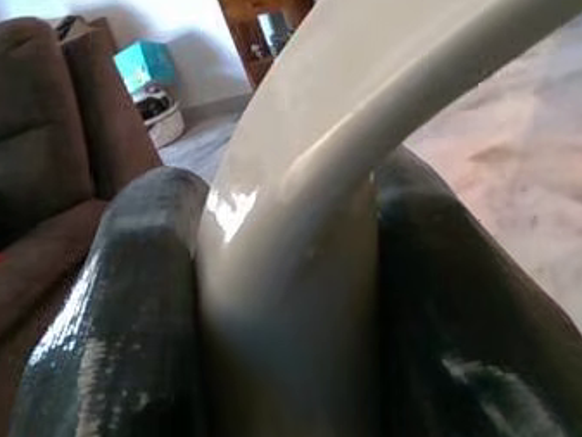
How far away from the viewer does the spot at (380,225) sit? 74 mm
What's the depth to the spot at (332,380)? 69 mm
Give the depth of the spot at (291,320) relative to the camera. 65 mm
